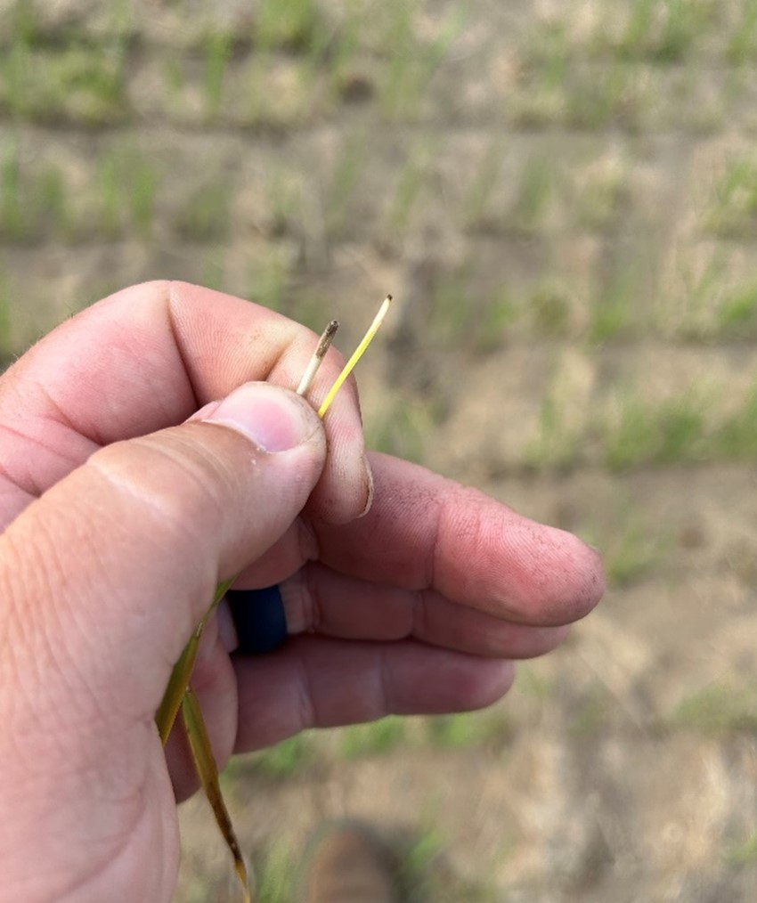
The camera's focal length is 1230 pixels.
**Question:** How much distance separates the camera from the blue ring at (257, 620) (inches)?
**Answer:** about 11.9in

